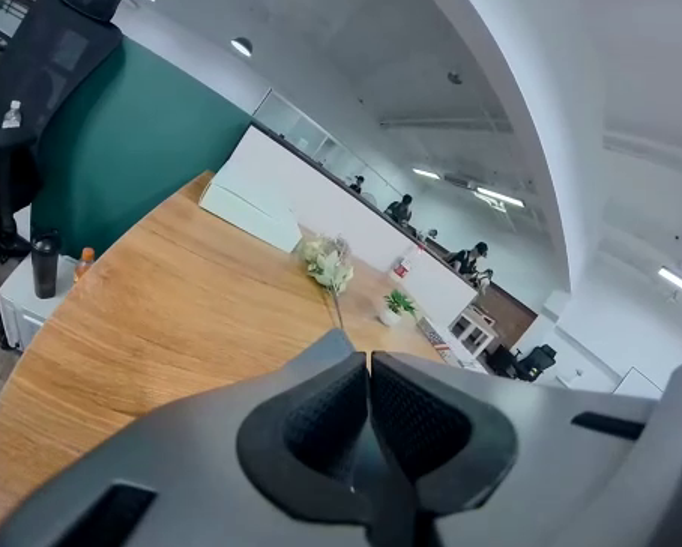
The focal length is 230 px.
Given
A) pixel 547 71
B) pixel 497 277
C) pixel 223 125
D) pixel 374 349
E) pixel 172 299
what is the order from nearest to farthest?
pixel 172 299
pixel 374 349
pixel 223 125
pixel 547 71
pixel 497 277

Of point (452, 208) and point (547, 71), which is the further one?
point (452, 208)

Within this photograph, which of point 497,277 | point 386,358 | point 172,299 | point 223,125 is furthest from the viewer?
point 497,277

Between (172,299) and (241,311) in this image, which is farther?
(241,311)

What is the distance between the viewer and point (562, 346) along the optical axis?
3.173m

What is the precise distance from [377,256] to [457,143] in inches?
172.01

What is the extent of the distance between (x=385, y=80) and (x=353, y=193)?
424.6cm

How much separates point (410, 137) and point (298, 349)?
19.615 feet

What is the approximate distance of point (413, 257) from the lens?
1.083m

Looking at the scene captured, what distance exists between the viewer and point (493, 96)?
7.034 ft

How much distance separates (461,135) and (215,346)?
4.843 metres

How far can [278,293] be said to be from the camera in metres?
0.392

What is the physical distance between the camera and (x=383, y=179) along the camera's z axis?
5.273 m

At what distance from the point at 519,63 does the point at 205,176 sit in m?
1.746

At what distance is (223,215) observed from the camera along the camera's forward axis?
1.483 feet

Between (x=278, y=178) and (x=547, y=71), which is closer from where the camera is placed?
(x=278, y=178)

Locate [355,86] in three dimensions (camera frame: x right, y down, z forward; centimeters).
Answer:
(23.7, -422.6, 412.1)

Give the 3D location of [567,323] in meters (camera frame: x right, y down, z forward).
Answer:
(4.332, 1.150, 3.206)

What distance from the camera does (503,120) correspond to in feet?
7.813

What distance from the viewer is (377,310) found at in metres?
0.627

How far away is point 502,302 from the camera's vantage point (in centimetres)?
429.1

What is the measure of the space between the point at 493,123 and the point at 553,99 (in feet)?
6.699

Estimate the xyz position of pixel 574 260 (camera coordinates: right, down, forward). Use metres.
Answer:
(3.641, -0.077, 2.516)
